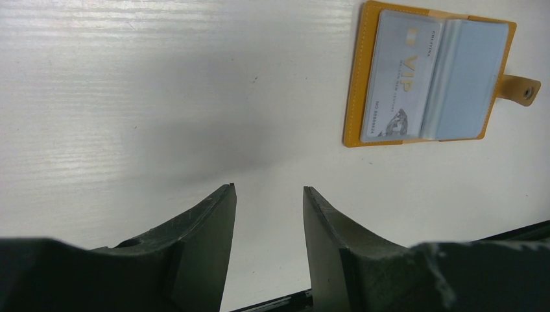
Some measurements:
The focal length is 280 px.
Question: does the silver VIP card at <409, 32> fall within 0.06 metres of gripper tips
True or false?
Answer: false

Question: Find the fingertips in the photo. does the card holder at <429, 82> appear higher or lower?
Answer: higher

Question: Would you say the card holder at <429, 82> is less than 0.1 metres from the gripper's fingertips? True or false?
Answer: false

